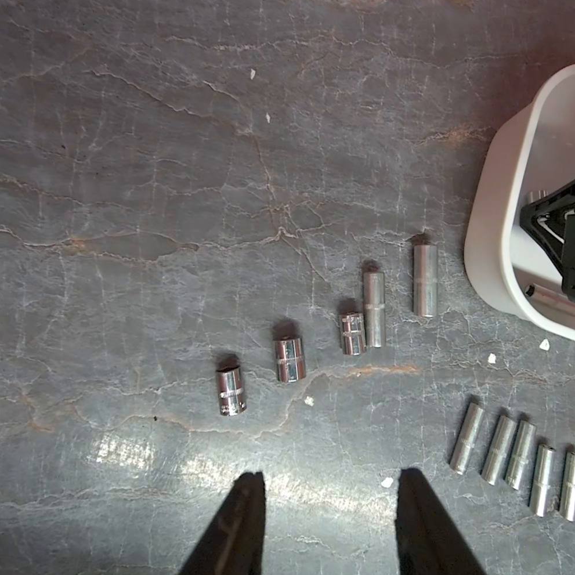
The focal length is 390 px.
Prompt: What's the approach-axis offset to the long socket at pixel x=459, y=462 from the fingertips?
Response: 129 mm

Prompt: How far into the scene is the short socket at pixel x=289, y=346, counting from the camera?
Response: 248 mm

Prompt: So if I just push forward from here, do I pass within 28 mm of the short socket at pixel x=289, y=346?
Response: nope

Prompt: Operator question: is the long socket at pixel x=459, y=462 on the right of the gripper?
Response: yep

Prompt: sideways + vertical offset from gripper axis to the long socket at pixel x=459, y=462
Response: right by 93 mm; down by 156 mm

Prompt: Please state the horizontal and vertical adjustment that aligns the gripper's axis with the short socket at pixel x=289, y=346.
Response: left by 25 mm; down by 66 mm

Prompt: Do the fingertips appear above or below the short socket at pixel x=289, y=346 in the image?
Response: below

